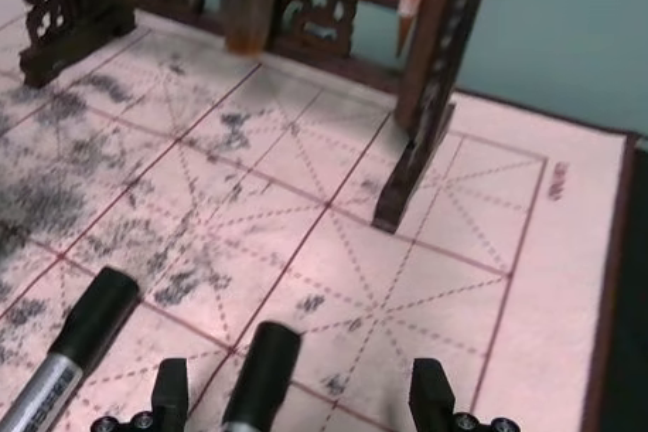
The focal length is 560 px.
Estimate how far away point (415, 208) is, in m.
0.309
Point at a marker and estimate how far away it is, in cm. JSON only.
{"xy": [105, 305], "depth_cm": 24.3}
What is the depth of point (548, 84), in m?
0.374
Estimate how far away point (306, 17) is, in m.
0.301
